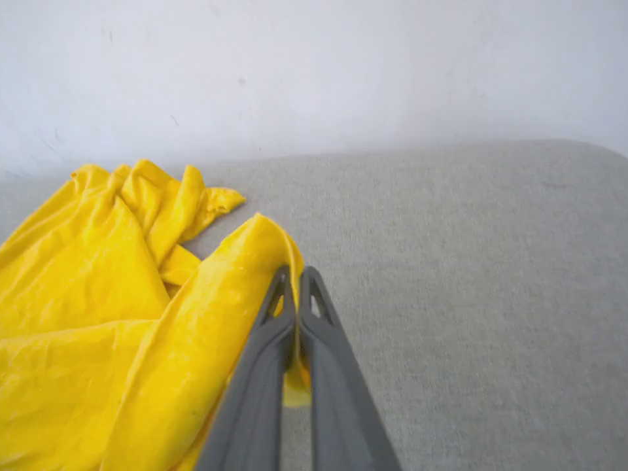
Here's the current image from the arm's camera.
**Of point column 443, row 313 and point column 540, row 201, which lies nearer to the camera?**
point column 443, row 313

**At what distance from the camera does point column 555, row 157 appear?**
35.2 cm

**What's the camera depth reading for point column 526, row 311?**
23.3 cm

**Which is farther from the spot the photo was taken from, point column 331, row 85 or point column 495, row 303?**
point column 331, row 85

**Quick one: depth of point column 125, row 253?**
27.2 cm

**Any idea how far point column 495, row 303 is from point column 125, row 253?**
29.9 cm

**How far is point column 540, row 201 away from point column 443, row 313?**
16.0 cm

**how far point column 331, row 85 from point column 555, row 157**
27.4 cm

